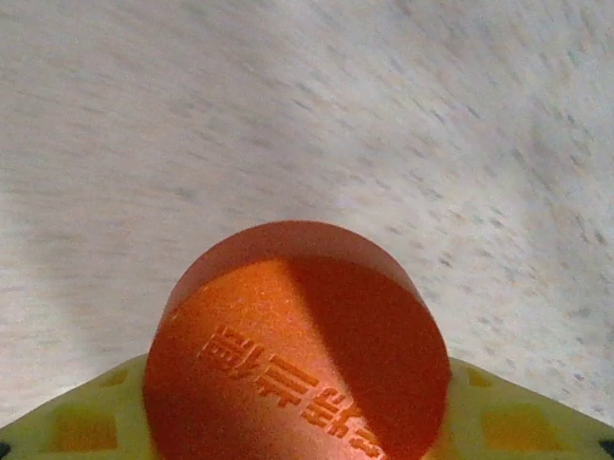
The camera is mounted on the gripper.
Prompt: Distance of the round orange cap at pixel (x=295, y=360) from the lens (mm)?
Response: 71 millimetres

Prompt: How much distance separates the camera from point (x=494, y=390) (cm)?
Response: 7.8 centimetres

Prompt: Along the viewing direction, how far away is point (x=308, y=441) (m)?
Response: 0.073 metres

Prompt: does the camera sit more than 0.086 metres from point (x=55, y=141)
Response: Yes

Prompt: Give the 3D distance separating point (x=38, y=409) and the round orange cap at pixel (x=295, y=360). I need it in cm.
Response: 3.9 centimetres

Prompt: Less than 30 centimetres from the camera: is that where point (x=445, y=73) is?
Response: Yes

